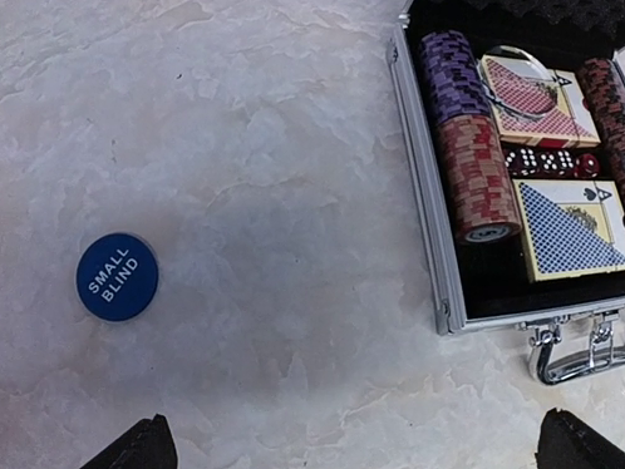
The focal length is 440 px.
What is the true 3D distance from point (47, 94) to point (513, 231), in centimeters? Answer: 31.9
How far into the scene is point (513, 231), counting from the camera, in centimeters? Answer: 23.0
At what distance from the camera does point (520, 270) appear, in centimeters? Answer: 23.6
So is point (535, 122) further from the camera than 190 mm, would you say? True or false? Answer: True
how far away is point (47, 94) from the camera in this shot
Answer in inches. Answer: 10.5
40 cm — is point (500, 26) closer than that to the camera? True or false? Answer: True
